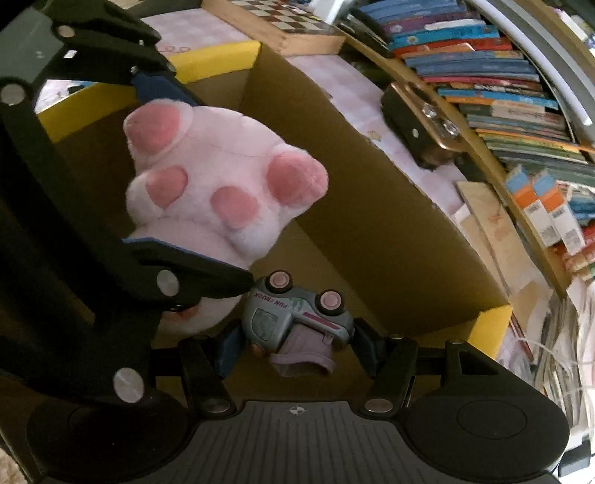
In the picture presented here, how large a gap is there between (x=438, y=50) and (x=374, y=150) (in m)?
0.432

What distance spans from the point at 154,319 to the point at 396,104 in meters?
0.389

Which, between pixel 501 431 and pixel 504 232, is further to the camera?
pixel 504 232

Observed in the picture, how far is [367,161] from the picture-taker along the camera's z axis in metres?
0.146

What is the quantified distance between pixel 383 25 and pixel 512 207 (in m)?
0.418

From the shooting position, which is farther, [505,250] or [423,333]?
[505,250]

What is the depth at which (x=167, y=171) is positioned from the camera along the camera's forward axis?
3.52 inches

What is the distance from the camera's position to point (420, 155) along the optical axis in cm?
32.6

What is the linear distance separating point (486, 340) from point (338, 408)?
112 millimetres

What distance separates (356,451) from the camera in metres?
0.042

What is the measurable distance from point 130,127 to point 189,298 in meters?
0.072

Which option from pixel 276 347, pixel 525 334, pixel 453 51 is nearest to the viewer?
pixel 276 347

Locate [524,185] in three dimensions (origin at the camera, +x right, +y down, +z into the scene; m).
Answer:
(0.377, -0.121, 0.339)

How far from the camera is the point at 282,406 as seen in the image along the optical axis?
0.184ft

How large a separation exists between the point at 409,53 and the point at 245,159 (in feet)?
1.677

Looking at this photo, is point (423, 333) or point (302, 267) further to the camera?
point (302, 267)

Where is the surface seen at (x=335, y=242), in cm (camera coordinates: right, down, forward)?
(2.8, -1.2, 20.9)

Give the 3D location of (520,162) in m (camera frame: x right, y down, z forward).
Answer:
(0.393, -0.171, 0.356)

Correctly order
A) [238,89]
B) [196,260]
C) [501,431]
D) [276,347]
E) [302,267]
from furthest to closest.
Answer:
[302,267]
[238,89]
[276,347]
[196,260]
[501,431]

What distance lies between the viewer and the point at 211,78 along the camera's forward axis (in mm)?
146

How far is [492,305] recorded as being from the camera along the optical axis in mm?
133

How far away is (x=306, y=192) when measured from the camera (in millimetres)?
100

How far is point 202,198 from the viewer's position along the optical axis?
9.2 centimetres
